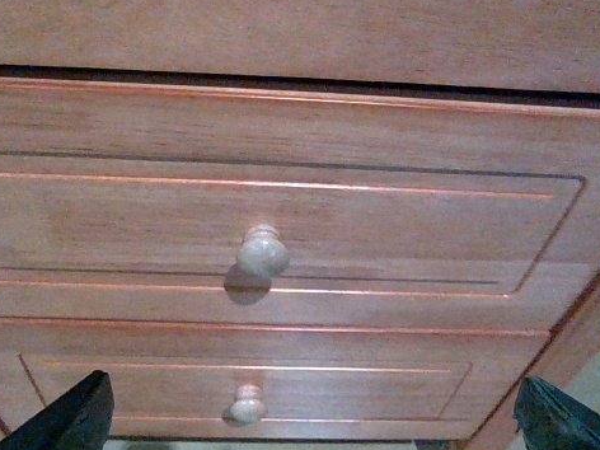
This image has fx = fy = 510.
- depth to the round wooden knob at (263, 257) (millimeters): 235
